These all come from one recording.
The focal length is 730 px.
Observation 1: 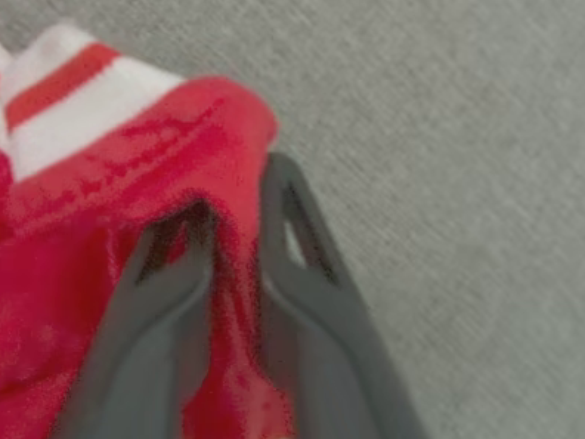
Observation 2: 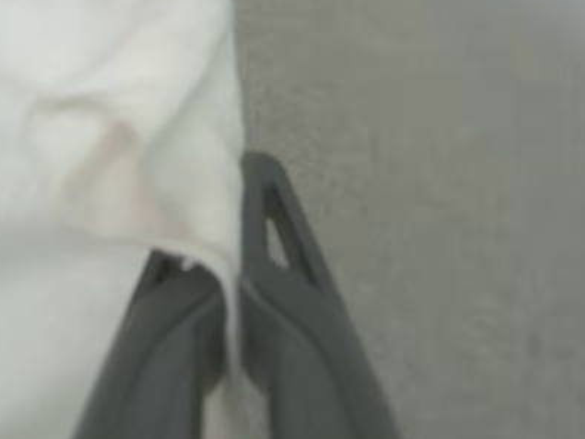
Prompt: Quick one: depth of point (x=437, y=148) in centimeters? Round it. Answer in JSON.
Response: {"result_cm": 28}

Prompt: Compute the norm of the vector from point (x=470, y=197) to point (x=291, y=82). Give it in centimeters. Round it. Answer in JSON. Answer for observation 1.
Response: {"result_cm": 6}

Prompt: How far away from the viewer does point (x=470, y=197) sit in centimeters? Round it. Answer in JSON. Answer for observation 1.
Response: {"result_cm": 20}

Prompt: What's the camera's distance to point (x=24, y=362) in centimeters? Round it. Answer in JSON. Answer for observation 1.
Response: {"result_cm": 12}

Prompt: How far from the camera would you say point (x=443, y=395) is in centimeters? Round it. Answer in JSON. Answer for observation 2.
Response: {"result_cm": 25}

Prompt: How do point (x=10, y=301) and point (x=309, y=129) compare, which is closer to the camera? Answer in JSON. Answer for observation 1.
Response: {"result": "point (x=10, y=301)"}

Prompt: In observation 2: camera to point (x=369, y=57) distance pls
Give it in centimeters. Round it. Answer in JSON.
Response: {"result_cm": 28}

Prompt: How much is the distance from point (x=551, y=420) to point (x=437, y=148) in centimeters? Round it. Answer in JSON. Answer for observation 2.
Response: {"result_cm": 10}

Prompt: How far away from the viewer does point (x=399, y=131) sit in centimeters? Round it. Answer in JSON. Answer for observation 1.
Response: {"result_cm": 18}

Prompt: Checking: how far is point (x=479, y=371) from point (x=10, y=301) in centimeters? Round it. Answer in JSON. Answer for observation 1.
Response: {"result_cm": 13}

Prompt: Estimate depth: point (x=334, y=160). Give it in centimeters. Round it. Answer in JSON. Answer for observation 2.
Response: {"result_cm": 26}

